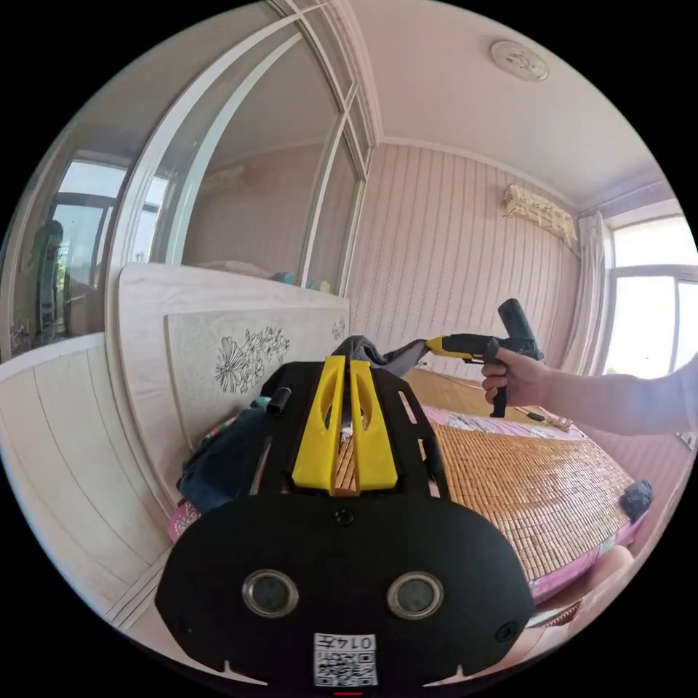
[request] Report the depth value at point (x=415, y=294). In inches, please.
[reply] 85.9 in.
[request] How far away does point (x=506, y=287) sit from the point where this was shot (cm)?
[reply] Point (x=506, y=287) sits about 187.6 cm away.
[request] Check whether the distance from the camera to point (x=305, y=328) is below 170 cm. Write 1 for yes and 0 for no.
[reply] 1
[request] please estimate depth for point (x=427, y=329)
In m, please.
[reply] Roughly 2.239 m.
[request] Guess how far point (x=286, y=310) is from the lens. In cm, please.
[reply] Close to 80.1 cm.
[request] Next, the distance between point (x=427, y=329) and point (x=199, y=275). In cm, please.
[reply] About 222.1 cm, straight-line.
